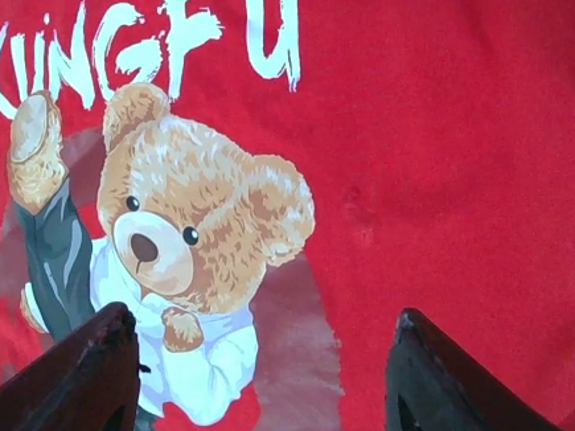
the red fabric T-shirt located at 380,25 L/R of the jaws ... Right.
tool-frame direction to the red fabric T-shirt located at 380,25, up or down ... Up.
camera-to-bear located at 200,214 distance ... 25.5 centimeters.
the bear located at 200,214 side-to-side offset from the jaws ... Left 3.2 centimeters.
